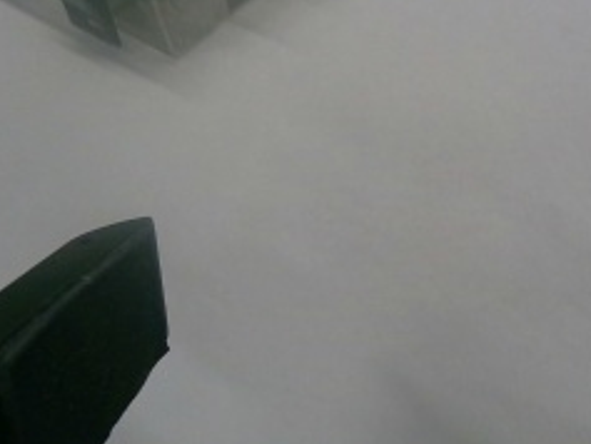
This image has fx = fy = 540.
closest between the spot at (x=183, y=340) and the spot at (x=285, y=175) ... The spot at (x=183, y=340).
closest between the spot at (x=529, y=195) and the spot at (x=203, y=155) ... The spot at (x=529, y=195).
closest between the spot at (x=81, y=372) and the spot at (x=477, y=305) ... The spot at (x=81, y=372).
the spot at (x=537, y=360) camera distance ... 15.7 cm.
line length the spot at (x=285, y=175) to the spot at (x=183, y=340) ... 6.8 cm.
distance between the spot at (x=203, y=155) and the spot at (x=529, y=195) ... 12.3 cm.
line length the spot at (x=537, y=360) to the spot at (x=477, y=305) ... 2.4 cm.
